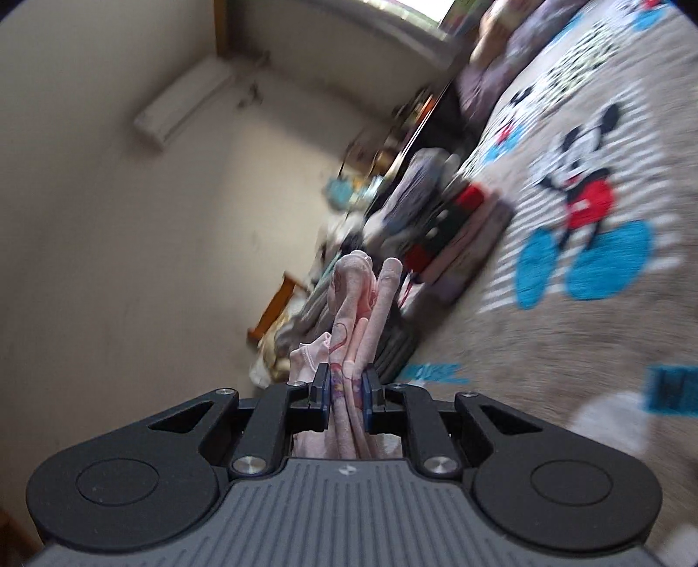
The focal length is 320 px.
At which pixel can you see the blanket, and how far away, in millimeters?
(567, 305), 253 millimeters

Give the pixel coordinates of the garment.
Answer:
(354, 305)

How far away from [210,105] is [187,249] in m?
1.115

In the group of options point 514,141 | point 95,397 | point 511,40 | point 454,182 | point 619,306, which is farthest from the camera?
point 95,397

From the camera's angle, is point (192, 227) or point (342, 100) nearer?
point (192, 227)

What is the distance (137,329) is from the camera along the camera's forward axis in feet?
4.984

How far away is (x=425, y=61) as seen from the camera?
1.446 m

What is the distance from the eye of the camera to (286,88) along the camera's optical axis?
6.685 feet

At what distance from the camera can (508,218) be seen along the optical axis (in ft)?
1.557

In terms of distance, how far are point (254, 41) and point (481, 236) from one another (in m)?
2.459

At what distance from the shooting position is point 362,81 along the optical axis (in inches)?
73.86

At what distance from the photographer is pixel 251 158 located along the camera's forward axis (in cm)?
187.5

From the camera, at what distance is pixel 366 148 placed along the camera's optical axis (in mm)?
1950

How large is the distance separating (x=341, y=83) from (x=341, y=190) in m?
0.915

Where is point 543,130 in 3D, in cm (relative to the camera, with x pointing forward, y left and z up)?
(49.6, -39.4, 32.7)

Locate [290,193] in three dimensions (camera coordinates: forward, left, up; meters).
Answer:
(1.878, 0.335, 0.610)

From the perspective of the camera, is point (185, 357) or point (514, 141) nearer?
point (514, 141)

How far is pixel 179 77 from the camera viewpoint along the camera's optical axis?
69.28 inches

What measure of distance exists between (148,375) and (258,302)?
29.46 inches
